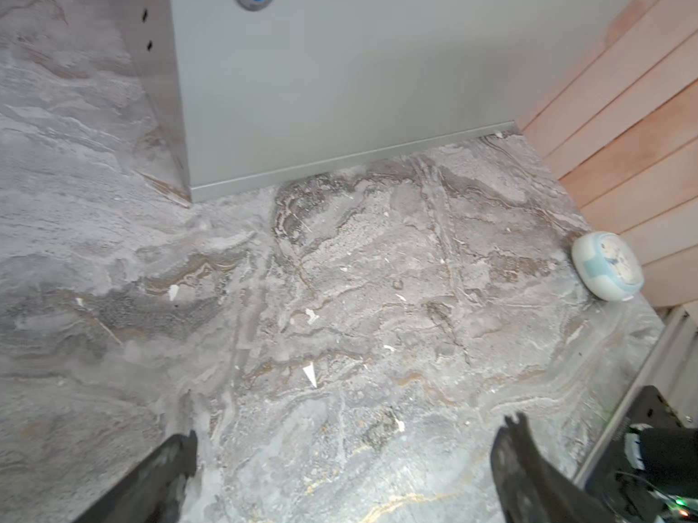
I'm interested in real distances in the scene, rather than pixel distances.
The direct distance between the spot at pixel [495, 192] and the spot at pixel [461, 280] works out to 6.8 inches.
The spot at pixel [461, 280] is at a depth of 14.7 inches.
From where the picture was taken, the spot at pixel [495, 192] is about 18.5 inches away.
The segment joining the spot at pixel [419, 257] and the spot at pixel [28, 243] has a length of 13.9 inches.
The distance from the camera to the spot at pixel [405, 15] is 9.2 inches.
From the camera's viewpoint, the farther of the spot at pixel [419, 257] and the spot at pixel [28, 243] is the spot at pixel [419, 257].
